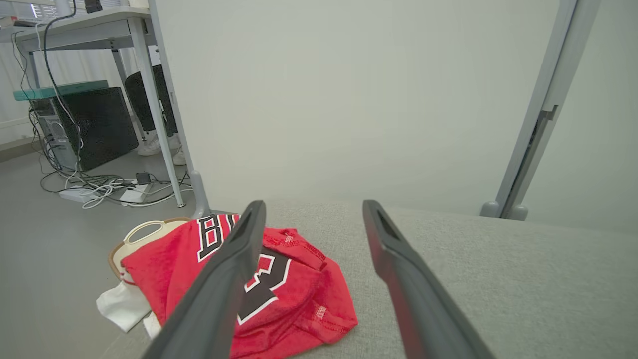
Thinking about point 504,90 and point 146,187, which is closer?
point 504,90

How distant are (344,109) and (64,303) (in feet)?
3.277

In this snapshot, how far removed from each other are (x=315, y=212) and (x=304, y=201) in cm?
5.0

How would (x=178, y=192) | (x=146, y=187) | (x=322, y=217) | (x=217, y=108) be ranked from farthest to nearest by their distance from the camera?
(x=146, y=187) > (x=178, y=192) > (x=217, y=108) > (x=322, y=217)

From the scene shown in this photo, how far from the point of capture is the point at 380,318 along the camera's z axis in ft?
0.745

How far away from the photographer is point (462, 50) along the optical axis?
1.811 ft

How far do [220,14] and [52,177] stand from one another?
1.584 m

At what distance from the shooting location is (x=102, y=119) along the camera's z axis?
4.623ft

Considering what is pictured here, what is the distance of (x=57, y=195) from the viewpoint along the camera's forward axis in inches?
49.34

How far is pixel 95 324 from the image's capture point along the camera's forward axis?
0.610 meters

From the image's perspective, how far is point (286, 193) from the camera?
852 millimetres

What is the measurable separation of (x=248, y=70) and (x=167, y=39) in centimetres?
27.4

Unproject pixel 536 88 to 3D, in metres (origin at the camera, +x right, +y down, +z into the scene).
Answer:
(0.502, -0.236, 0.546)

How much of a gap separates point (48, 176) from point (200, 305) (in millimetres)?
2111

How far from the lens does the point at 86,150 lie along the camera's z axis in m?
1.346

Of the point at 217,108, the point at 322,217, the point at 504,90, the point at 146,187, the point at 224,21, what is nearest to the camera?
the point at 322,217

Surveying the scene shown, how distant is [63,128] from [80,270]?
2.985 feet

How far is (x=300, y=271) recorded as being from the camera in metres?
0.216

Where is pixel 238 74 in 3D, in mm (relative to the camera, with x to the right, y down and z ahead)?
(-237, -338, 706)

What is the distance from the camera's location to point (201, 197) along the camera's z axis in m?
0.944

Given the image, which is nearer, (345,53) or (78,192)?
(345,53)

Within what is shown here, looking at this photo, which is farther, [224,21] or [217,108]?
[217,108]

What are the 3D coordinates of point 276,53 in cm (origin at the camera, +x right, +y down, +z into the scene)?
(-11.8, -37.1, 65.7)
